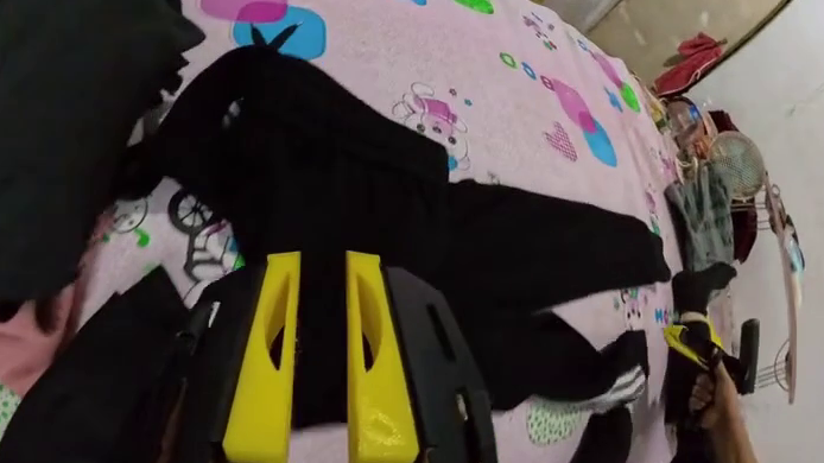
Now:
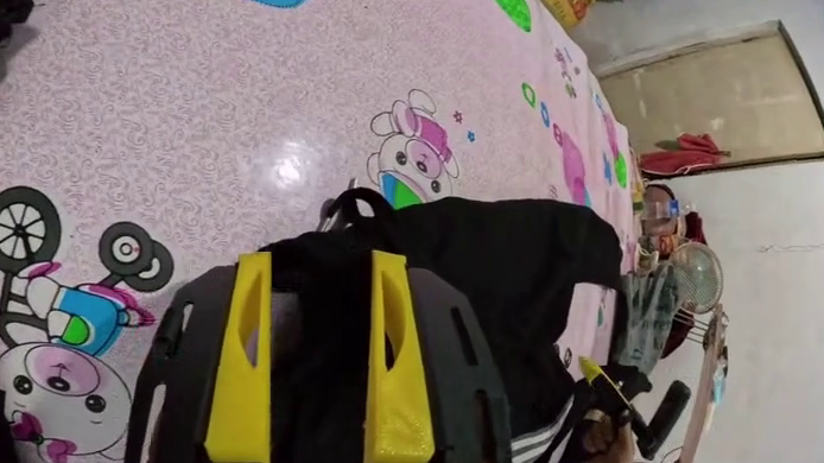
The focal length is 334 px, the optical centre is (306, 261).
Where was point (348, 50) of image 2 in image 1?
[362, 72]
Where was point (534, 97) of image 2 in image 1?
[514, 61]
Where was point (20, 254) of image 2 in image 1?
[197, 223]
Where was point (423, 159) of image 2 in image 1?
[436, 125]
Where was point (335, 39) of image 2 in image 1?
[352, 68]
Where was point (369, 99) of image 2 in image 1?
[386, 98]
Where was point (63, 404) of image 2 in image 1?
hidden
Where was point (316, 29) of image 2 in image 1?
[338, 65]
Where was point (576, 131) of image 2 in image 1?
[566, 75]
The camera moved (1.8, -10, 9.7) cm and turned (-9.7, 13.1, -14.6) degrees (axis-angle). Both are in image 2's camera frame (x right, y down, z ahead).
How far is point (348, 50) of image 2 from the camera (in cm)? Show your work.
In image 1: (362, 72)
Lens distortion: too large to triangulate
Depth ≈ 22.6 cm
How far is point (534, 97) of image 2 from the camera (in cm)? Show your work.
In image 1: (514, 61)
Lens distortion: too large to triangulate
Depth ≈ 36.6 cm
